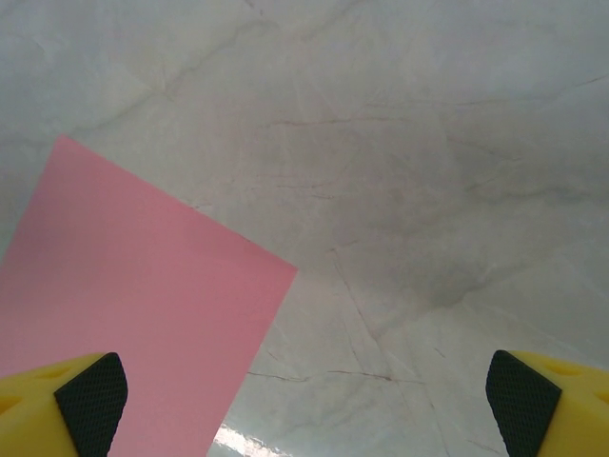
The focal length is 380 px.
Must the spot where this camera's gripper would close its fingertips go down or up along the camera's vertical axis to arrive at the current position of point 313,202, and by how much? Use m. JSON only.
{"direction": "up", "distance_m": 0.048}

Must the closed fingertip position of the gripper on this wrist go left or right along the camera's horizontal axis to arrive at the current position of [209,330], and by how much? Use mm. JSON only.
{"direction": "left", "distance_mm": 46}

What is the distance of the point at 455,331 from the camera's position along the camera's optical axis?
146mm

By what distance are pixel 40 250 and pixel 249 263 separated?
5.93 inches

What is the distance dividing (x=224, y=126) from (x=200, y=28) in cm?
6.4

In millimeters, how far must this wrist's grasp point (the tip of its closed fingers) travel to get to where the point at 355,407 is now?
77

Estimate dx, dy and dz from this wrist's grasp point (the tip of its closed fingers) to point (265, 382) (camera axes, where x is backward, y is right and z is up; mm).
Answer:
(-78, -18, -35)

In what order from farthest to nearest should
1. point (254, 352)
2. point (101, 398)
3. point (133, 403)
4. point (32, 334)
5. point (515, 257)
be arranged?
1. point (32, 334)
2. point (133, 403)
3. point (254, 352)
4. point (515, 257)
5. point (101, 398)

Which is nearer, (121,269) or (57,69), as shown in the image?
(121,269)

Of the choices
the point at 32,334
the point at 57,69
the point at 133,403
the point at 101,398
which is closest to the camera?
the point at 101,398

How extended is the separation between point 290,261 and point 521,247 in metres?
0.095

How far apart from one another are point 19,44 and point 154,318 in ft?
0.773

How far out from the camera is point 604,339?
129mm

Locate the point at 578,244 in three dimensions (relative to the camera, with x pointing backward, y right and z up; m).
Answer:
(-0.135, 0.101, -0.005)

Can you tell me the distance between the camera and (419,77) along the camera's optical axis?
6.43 inches

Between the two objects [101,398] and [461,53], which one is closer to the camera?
[101,398]

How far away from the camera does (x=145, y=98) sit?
0.220m

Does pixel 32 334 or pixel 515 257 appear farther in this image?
pixel 32 334

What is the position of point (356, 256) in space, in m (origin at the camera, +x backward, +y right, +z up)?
(-0.163, 0.025, -0.012)

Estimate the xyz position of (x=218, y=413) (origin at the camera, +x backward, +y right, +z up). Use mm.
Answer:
(-177, -39, -88)

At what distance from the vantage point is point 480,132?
15.2 cm

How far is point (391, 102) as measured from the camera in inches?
6.55

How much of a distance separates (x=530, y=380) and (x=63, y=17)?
0.331 metres

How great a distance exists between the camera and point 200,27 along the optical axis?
0.212 meters

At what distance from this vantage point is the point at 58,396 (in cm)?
7.0

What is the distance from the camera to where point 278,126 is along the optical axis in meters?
0.186

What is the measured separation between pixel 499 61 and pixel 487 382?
128 millimetres
